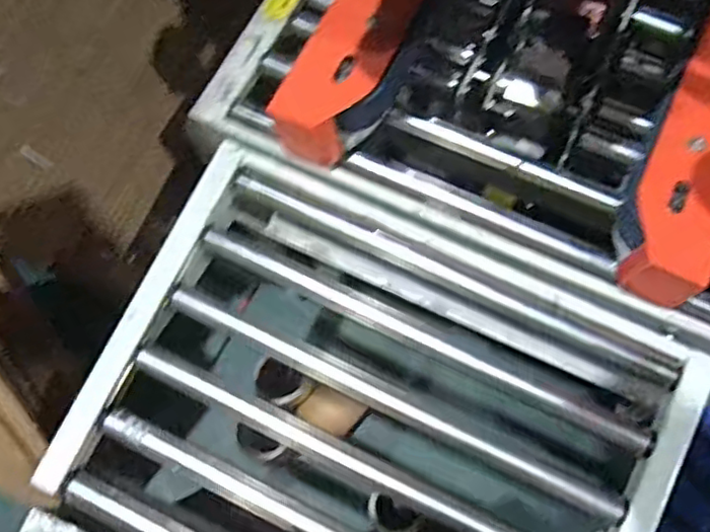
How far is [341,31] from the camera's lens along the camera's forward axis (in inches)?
27.56

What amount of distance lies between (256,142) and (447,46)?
0.852 feet

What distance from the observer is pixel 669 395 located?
0.646m

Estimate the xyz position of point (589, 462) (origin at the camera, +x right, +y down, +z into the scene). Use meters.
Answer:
(0.240, 0.201, 0.650)

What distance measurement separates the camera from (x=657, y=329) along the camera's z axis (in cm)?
67.1

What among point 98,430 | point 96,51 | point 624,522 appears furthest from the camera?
point 96,51

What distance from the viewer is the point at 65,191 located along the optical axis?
838 millimetres

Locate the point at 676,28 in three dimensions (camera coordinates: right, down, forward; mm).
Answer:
(383, -282, 768)

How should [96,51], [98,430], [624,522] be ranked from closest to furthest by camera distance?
[624,522] < [98,430] < [96,51]

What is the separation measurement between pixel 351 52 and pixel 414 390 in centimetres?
35.9

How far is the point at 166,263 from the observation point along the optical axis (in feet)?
2.431

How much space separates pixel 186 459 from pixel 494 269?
0.380 metres

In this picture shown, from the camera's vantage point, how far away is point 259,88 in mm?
836

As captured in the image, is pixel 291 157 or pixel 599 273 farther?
pixel 291 157

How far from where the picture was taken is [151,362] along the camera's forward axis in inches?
27.95

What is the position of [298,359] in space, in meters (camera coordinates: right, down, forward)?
(-0.058, 0.099, 0.696)

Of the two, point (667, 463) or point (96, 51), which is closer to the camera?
point (667, 463)

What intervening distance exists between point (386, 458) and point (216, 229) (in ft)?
1.027

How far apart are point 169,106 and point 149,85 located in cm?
5.6

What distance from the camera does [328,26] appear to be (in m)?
0.709

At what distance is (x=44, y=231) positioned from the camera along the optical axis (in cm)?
84.2

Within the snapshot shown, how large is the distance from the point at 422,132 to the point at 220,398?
0.374 meters

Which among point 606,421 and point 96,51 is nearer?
point 606,421
